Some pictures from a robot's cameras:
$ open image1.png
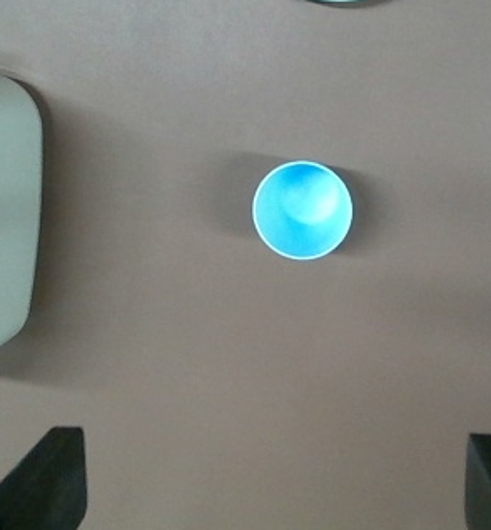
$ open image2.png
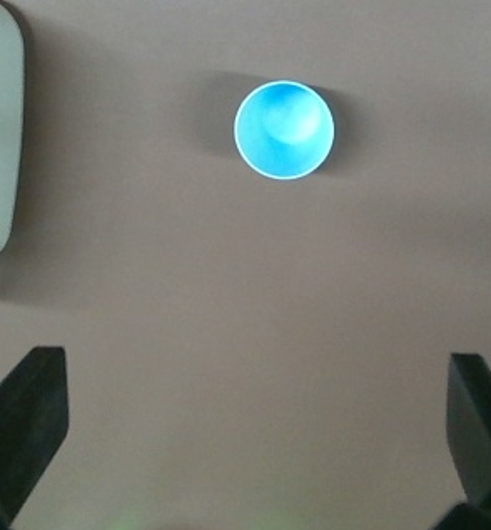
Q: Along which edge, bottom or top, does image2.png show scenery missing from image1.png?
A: bottom
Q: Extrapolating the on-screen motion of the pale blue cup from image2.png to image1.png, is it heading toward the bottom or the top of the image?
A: the bottom
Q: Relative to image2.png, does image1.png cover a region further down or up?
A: up
